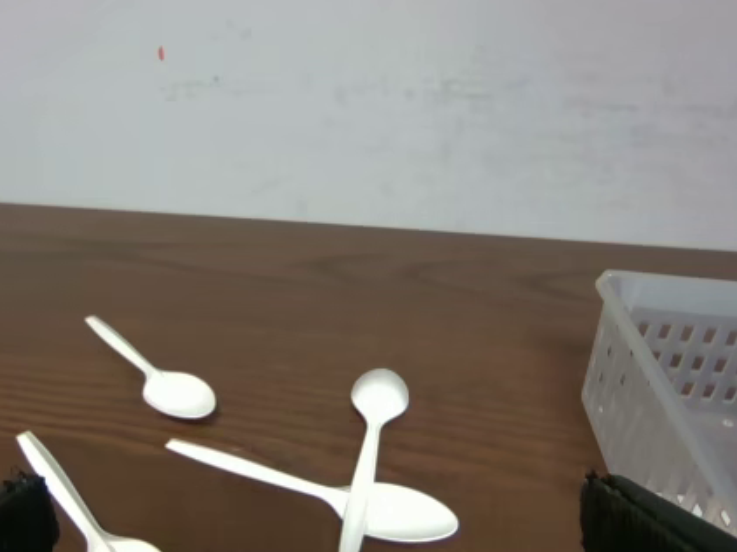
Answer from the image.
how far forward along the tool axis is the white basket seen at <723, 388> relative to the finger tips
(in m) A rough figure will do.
0.23 m.
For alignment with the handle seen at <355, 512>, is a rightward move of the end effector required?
Yes.
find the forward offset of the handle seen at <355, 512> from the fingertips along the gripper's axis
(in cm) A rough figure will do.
14 cm.
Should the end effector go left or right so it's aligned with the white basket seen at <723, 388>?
Right.
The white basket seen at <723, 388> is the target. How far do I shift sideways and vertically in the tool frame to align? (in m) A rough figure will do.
Right: 0.27 m, then down: 0.14 m.
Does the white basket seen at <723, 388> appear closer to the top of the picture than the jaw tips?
Yes.
